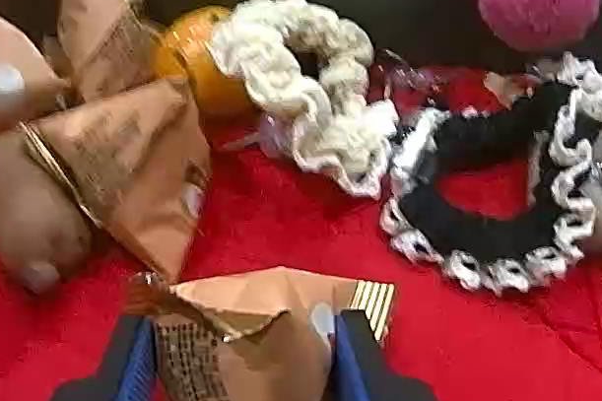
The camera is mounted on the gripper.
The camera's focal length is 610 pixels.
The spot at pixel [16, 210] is 20 millimeters above the tabletop.
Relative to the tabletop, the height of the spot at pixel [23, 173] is 23 millimeters.
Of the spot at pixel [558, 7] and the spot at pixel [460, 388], the spot at pixel [460, 388] is lower.
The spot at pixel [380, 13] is 21 millimeters above the tabletop.
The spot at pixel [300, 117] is 31 millimeters above the tabletop.
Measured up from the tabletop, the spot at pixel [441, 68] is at 0 millimeters.
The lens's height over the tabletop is 132 millimeters.
